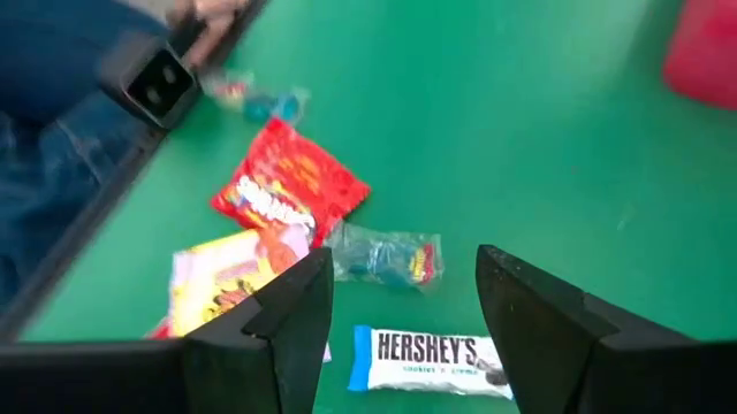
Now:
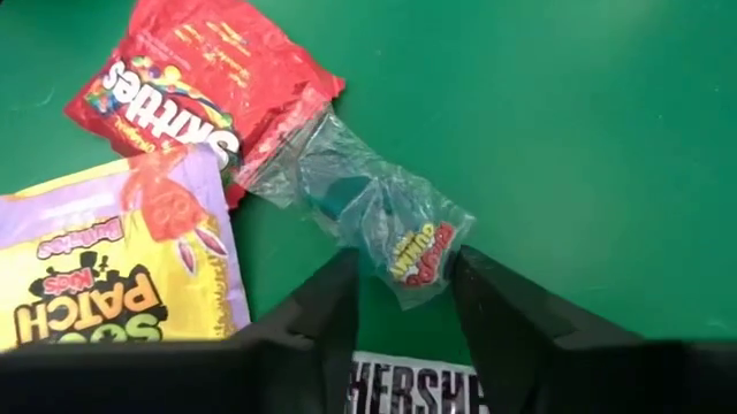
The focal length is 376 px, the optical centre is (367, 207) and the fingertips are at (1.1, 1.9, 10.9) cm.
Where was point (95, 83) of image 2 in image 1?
[230, 188]
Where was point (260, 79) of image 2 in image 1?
[324, 188]
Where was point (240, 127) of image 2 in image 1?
[314, 213]
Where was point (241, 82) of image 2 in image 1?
[314, 189]
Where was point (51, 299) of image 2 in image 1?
[223, 305]
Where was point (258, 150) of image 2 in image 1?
[324, 226]
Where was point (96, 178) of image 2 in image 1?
[240, 241]
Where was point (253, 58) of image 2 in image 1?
[321, 176]
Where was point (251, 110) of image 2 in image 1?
[320, 205]
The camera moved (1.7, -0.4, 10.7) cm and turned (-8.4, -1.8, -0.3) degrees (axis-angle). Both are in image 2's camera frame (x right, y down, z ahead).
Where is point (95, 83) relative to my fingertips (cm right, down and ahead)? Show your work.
Match in image 1: (230, 188)
Lens distortion: small
Without the rotation = (230, 188) rotated by (8.4, 1.8, 0.3) degrees = (241, 132)
Disparity in x = 241 - 95 = 146 px
Pixels from centre = 241 - 367 = -126 px
Depth = (focal length * move right - pixels from centre * move ahead) / disparity = (376 * 1.7 - (-126) * 10.7) / 146 = (639.2 - (-1348.2)) / 146 = 1987.4 / 146 = 13.6 cm
Right of the camera ~ -10.0 cm
Down from the camera ~ -4.6 cm
Offset = (right, down, depth) - fingertips = (-10.0, -4.6, 13.6) - (1.1, 1.9, 10.9) = (-11.1, -6.5, 2.7) cm
Between the fingers? no
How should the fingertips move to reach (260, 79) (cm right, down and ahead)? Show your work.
Match in image 1: (324, 188)
Lens distortion: small
Without the rotation = (324, 188) rotated by (8.4, 1.8, 0.3) degrees = (336, 132)
Disparity in x = 336 - 260 = 76 px
Pixels from centre = 336 - 367 = -31 px
Depth = (focal length * move right - pixels from centre * move ahead) / disparity = (376 * 1.7 - (-31) * 10.7) / 76 = (639.2 - (-331.7)) / 76 = 970.9 / 76 = 12.8 cm
Right of the camera = (x - centre x) * depth / focal length = (260 - 367) * 12.8 / 376 = -3.6 cm
Down from the camera = (y - centre y) * depth / focal length = (79 - 207) * 12.8 / 376 = -4.4 cm
Offset = (right, down, depth) - fingertips = (-3.6, -4.4, 12.8) - (1.1, 1.9, 10.9) = (-4.7, -6.3, 1.9) cm
Between the fingers? no
